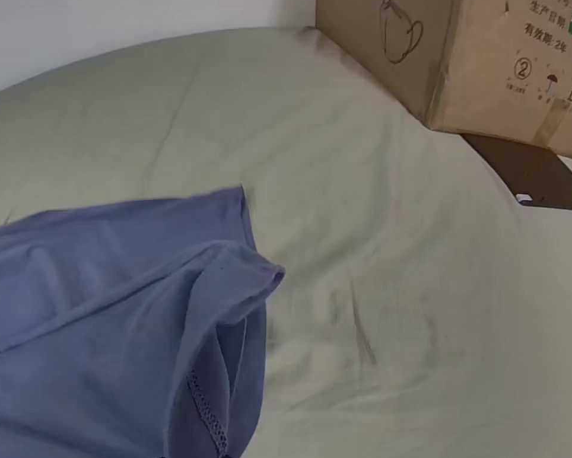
**Question:** Need the closer of the surface at <60, 78> and the surface at <305, 325> to the camera.
**Answer:** surface at <305, 325>

**Question:** need distance the surface at <18, 344> to the surface at <267, 66>
Measure in centimetres. A rough figure will do. Digits only.
**Answer:** 62

**Question:** Looking at this photo, what's the depth of the surface at <267, 66> in centimetres? A rough figure will do. Digits only.
**Answer:** 62

**Question:** Say how much deeper the surface at <101, 57> sits than the surface at <133, 280>. Measure in centimetres. A rough figure will do. Digits only.
**Answer:** 49

**Question:** Between the surface at <133, 280> and the surface at <305, 325>, how far is it in centimetres? A rough figure will do. Digits only.
**Answer:** 15

